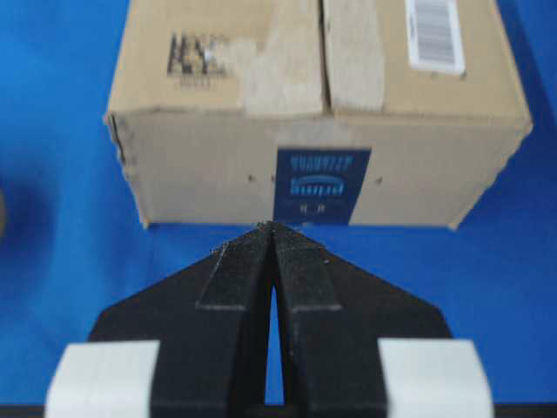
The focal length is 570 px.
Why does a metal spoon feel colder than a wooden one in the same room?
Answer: Metal conducts heat away from your hand faster than wood does.
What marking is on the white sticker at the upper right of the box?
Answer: It has a barcode made of dark parallel lines.
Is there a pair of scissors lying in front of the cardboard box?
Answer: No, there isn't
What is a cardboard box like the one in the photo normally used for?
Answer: Packing, storing or shipping goods
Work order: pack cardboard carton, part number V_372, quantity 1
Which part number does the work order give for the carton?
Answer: V_372
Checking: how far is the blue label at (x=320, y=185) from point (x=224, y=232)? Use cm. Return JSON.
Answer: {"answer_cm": 7.3}
